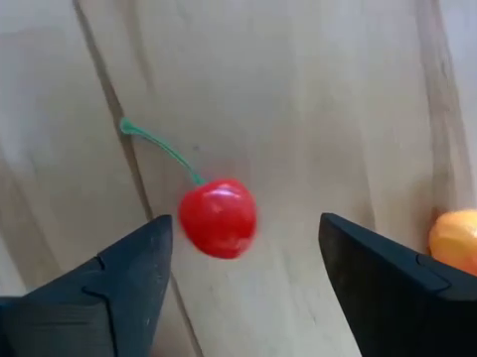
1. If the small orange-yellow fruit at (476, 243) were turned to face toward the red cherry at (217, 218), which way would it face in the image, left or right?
Left.
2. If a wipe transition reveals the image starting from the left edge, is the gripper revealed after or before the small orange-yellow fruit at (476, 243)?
Before.
